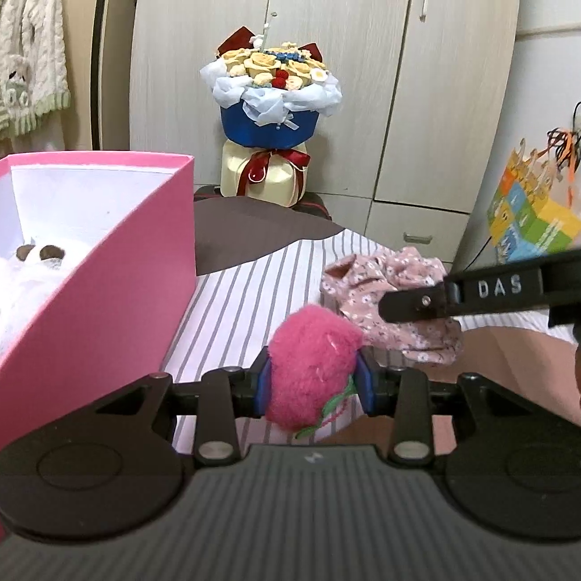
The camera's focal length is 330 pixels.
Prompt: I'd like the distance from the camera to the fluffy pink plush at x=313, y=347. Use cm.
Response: 13.0 cm.

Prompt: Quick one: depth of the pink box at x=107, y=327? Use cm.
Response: 12.1 cm.

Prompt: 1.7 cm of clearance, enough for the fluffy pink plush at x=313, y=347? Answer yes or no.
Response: No.

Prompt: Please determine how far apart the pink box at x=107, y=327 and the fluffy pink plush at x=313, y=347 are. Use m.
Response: 0.088 m.

